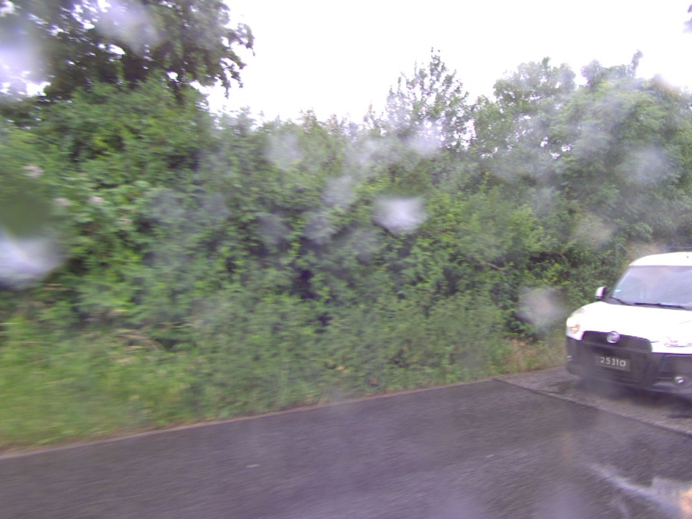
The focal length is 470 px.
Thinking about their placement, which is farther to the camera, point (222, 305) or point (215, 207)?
point (215, 207)

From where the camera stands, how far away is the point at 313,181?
6.49m

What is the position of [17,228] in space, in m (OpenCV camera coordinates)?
(-3.45, -0.31, 5.04)

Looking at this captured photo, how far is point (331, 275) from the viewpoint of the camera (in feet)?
20.3

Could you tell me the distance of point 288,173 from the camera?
6.34m

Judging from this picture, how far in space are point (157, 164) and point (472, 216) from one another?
14.9 feet

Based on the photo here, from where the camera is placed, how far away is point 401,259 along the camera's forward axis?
6.77 m

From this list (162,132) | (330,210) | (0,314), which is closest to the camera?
(0,314)

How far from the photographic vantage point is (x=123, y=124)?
6.18m

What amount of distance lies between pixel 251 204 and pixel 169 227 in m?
1.02

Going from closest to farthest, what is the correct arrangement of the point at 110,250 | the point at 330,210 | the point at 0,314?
the point at 0,314 < the point at 110,250 < the point at 330,210

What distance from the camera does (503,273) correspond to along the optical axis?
7980mm

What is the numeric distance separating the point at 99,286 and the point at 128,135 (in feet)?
7.16

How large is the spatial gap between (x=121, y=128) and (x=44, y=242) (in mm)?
1915

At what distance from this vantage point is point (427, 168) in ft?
31.3

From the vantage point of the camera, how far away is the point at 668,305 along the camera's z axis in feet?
17.6

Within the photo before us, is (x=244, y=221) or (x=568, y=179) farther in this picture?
(x=568, y=179)

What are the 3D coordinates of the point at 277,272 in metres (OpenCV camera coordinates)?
(-0.82, 0.16, 5.71)

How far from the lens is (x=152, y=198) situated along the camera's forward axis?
6225 millimetres

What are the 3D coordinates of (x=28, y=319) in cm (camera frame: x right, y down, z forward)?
(-330, 60, 496)

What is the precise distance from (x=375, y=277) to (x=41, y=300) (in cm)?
388

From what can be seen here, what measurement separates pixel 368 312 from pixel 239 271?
69.7 inches
